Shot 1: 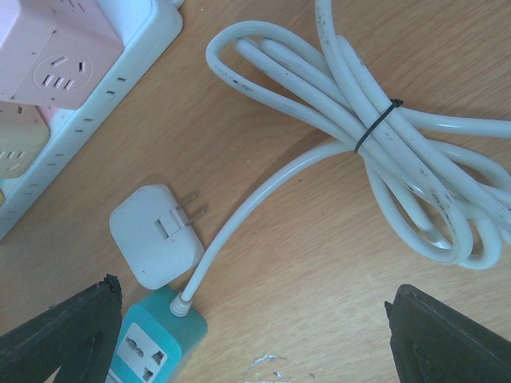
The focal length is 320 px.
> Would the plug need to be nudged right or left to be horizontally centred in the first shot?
right
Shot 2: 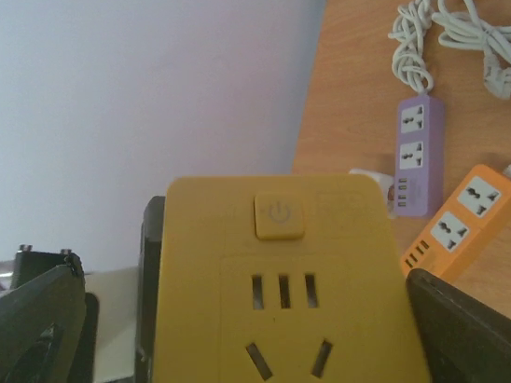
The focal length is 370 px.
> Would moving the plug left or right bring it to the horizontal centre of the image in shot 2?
left
